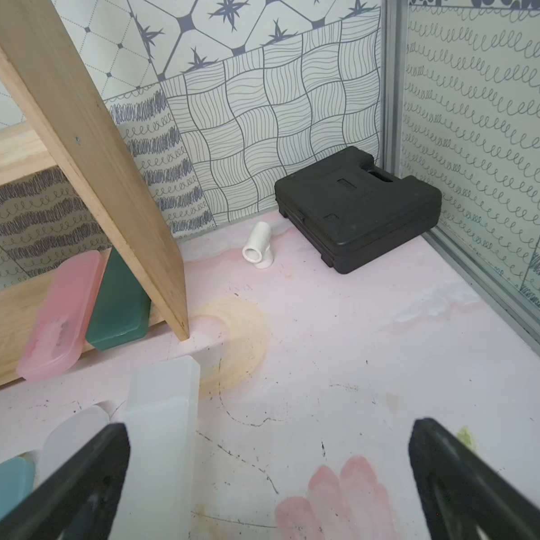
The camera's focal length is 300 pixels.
<question>Which side of the photo is the green case at (122, 308) on, right or left?</question>
<answer>Left.</answer>
<question>If this photo were flipped left-to-right, on which side would the green case at (122, 308) appear, right or left?</question>
<answer>Right.</answer>
